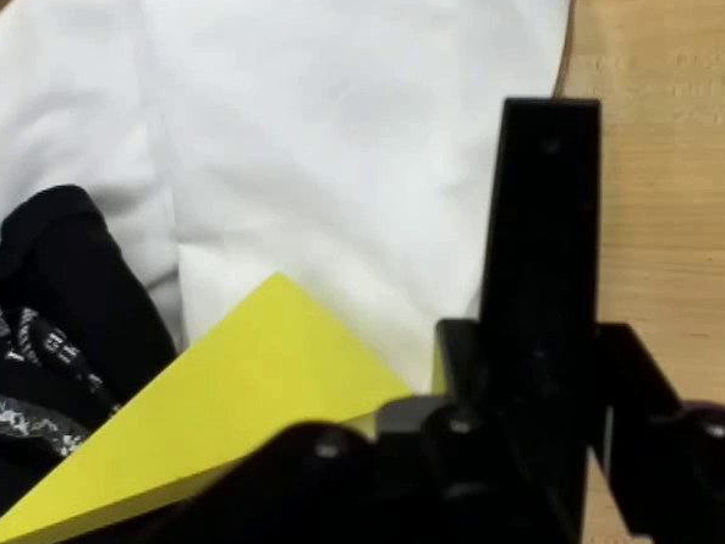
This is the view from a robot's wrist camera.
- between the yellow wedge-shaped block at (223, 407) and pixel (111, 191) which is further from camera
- Pixel (111, 191) is the farther one.
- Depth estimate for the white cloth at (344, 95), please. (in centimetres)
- The white cloth at (344, 95) sits about 36.6 cm away.
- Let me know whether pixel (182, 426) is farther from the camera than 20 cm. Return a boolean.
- True
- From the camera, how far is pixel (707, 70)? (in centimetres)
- The depth is 33.6 cm.
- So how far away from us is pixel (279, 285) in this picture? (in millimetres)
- 360 mm from the camera.
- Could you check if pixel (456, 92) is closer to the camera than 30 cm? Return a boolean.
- False
